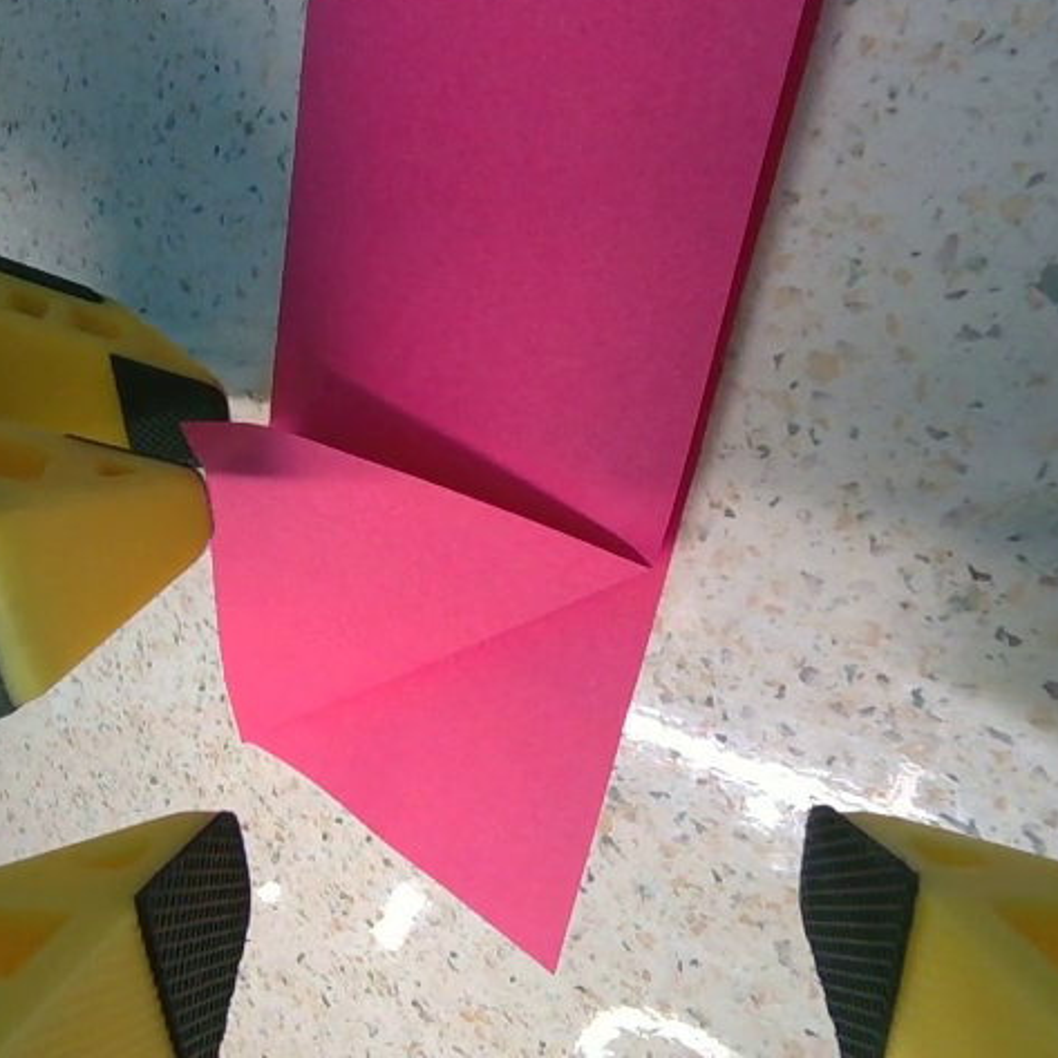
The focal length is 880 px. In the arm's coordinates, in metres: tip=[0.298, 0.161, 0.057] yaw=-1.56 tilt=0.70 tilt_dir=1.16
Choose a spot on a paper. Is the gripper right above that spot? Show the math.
Paper: at (537, 162)
Where the gripper would land: (730, 707)
Offset right in the picture ≈ -0.034 m
Offset up in the picture ≈ 0.081 m
Picture right, in the arm's axes = (cos(yaw), sin(yaw)) = (cos(-1.56), sin(-1.56)) = (0.011, -1.000)
Picture up, in the arm's axes = (-sin(yaw), cos(yaw)) = (1.000, 0.011)
Move = offset right × picture right + offset up × picture up = -0.034 × (0.011, -1.000) + 0.081 × (1.000, 0.011) = (0.081, 0.035) m
New position = tip + move = (0.298, 0.161) + (0.081, 0.035) = (0.379, 0.196) m
Distance to move = √(0.081² + 0.035²) = 0.088 m
Lined up (within 0.02 m)? 0.088 ≥ 0.02, so no
